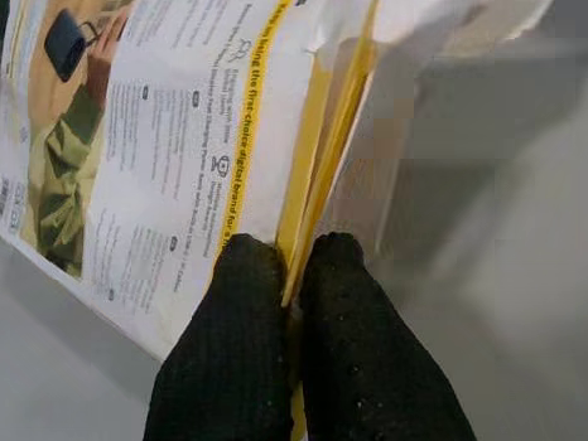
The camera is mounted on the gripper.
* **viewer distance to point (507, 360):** 11.2 cm
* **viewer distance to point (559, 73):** 16.2 cm
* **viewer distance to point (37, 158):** 19.0 cm
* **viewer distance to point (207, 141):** 12.6 cm
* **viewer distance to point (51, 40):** 18.1 cm
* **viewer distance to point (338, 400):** 6.5 cm
